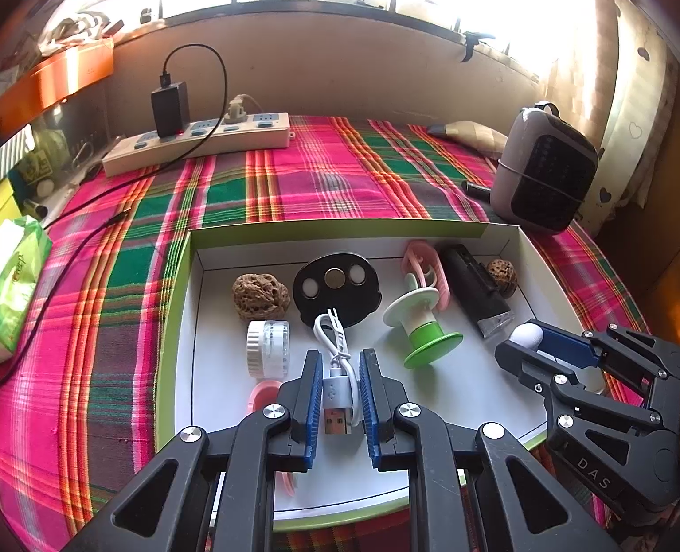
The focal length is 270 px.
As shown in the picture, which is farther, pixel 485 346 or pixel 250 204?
pixel 250 204

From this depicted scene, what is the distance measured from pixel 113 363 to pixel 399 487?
17.1 cm

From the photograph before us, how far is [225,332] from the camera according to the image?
14.0 centimetres

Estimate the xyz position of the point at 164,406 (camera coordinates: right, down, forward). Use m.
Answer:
(-0.068, 0.050, 0.081)

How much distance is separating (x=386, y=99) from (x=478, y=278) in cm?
45.1

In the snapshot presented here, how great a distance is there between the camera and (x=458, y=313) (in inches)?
6.63

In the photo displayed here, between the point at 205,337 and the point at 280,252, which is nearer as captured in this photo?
the point at 205,337

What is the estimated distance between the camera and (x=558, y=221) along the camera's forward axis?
0.761ft

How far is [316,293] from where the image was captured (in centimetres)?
14.3

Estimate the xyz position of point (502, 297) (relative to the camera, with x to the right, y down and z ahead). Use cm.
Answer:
(10.6, 1.3, 15.6)

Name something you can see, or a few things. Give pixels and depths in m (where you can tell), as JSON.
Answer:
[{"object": "cloth", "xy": [321, 182], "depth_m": 0.247}, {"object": "box", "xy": [464, 394], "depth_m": 0.132}, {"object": "spool", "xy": [422, 323], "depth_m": 0.132}, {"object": "cable", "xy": [337, 381]}]

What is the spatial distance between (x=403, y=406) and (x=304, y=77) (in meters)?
0.516

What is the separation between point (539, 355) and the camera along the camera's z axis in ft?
0.379

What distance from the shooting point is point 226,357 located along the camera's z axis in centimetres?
13.1

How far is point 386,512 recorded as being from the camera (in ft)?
0.214

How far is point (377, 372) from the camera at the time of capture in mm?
99

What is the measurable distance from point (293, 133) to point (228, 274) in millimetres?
250

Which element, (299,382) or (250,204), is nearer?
(299,382)
